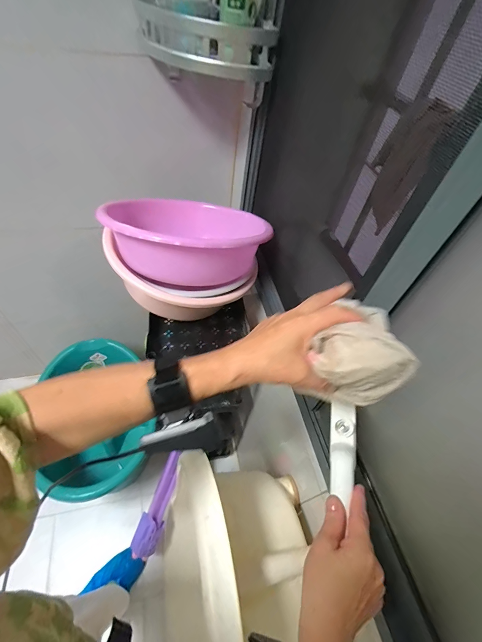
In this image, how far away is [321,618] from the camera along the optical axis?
0.852 feet

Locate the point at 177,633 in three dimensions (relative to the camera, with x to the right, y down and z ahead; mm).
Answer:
(-180, 880, 825)

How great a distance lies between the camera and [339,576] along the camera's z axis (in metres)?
0.275

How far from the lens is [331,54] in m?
0.553

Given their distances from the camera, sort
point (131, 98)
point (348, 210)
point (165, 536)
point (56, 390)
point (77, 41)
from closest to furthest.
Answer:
point (56, 390) → point (77, 41) → point (131, 98) → point (348, 210) → point (165, 536)

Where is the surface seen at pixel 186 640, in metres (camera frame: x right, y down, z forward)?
(-0.151, 0.883, 0.809)

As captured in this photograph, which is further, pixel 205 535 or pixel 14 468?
pixel 205 535

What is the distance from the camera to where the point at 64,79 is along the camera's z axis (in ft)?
1.786

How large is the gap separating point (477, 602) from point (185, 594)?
0.788 meters

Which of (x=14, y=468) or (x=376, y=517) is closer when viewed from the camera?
(x=14, y=468)

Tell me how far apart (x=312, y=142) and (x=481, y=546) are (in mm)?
838

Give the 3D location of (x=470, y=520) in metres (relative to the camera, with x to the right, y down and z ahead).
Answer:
(0.403, 0.350, 0.513)

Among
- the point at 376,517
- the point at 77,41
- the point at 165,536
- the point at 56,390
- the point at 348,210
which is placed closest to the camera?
the point at 56,390

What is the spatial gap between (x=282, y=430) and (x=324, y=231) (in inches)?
32.91

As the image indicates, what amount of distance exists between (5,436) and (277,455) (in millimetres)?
1182

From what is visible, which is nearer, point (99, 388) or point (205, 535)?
point (99, 388)

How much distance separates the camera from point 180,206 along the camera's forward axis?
677 millimetres

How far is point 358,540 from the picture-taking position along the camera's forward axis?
288 millimetres

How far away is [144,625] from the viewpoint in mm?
899

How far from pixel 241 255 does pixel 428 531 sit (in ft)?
2.029

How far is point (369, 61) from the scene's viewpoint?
583 mm

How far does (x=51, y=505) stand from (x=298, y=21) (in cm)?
148.4

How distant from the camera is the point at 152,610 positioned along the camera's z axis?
91.9 centimetres
